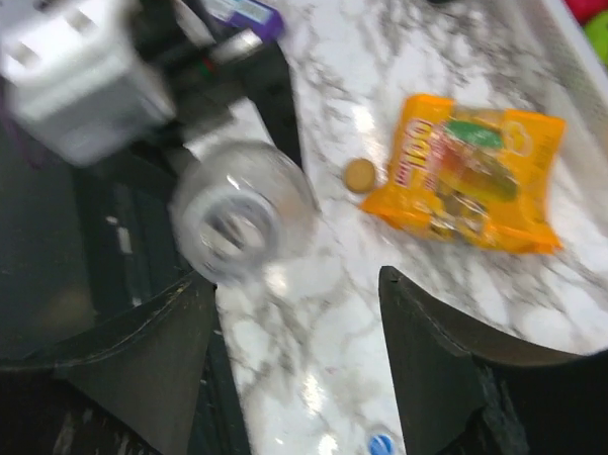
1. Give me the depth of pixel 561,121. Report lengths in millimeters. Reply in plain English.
In camera coordinates, pixel 561,121 has a depth of 363mm.
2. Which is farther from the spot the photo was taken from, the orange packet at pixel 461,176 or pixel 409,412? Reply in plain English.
Depth comparison of the orange packet at pixel 461,176 and pixel 409,412: the farther is the orange packet at pixel 461,176.
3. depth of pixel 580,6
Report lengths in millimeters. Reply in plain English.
In this image, the depth of pixel 580,6 is roughly 372mm.
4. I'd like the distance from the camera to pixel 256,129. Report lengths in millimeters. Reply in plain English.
The depth of pixel 256,129 is 502mm.
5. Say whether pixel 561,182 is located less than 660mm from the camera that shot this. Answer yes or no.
yes
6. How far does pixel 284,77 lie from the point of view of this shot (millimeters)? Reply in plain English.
The distance from the camera to pixel 284,77 is 174mm.
